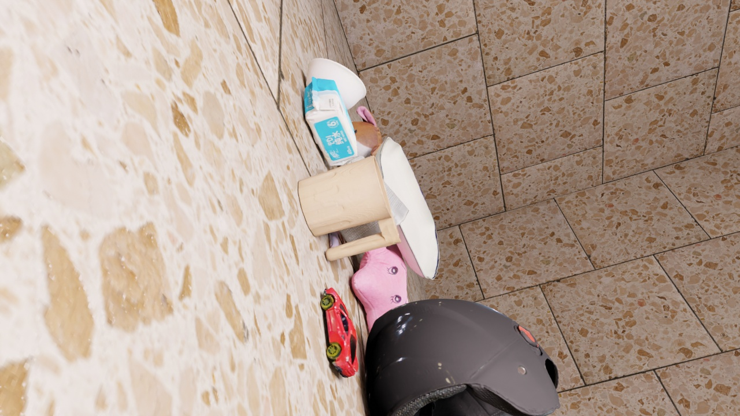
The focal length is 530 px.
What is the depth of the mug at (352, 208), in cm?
69.9
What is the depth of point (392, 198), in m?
0.736
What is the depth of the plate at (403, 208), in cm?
92.5
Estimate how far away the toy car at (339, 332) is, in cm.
61.5
